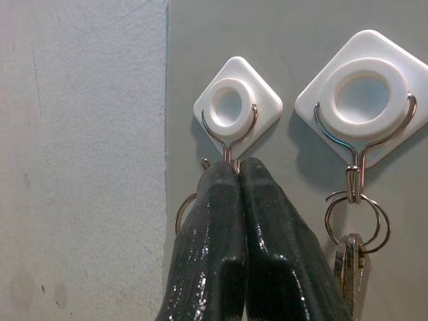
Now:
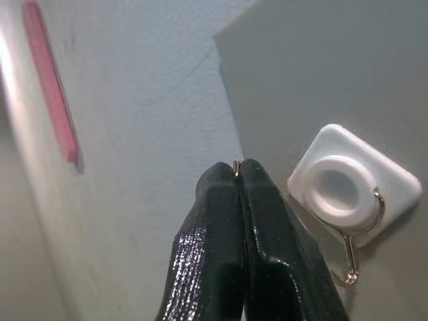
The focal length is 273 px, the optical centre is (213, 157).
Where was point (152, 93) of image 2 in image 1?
[96, 22]
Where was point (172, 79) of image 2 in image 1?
[121, 11]
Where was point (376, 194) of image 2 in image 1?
[254, 109]
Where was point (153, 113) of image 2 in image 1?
[92, 42]
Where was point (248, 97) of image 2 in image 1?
[182, 33]
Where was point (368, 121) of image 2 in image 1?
[261, 58]
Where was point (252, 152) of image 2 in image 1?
[173, 82]
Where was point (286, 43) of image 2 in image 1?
out of view
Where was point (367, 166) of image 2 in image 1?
[253, 89]
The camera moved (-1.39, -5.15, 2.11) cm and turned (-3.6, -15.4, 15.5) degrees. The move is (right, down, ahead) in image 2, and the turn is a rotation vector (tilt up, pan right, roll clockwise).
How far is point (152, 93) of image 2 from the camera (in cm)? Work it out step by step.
In image 1: (96, 22)
Lens distortion: small
Corrected for the turn = (96, 22) rotated by (3.6, 15.4, -15.5) degrees = (142, 38)
Shift in y = 38 - 93 = -55 px
Pixels from centre = 38 - 157 = -119 px
Depth = (focal length * move down - pixels from centre * move ahead) / shift = (273 * (-5.15) - (-119) * 2.11) / (-55) = (-1405.95 - (-251.09)) / (-55) = -1154.86 / (-55) = 21.0 cm
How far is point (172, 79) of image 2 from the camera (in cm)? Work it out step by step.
In image 1: (121, 11)
Lens distortion: small
Corrected for the turn = (121, 11) rotated by (3.6, 15.4, -15.5) degrees = (159, 19)
Shift in y = 19 - 79 = -60 px
Pixels from centre = 19 - 157 = -138 px
Depth = (focal length * move down - pixels from centre * move ahead) / shift = (273 * (-5.15) - (-138) * 2.11) / (-60) = (-1405.95 - (-291.18)) / (-60) = -1114.77 / (-60) = 18.6 cm
